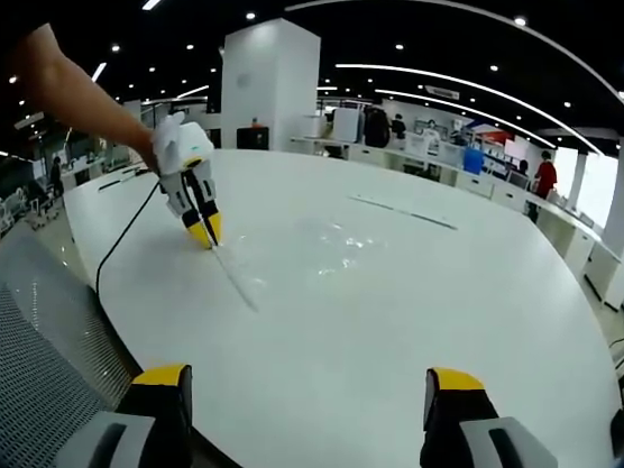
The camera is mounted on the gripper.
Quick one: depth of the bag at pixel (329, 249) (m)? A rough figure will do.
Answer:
Depth: 0.37 meters.
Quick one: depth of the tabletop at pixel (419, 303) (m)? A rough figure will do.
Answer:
Depth: 0.27 meters.
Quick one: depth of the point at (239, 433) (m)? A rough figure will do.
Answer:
Depth: 0.12 meters.
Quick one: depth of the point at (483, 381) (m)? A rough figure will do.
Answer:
Depth: 0.16 meters.
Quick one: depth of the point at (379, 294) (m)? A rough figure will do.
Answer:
Depth: 0.28 meters.
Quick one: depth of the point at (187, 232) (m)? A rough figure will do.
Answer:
Depth: 0.40 meters.
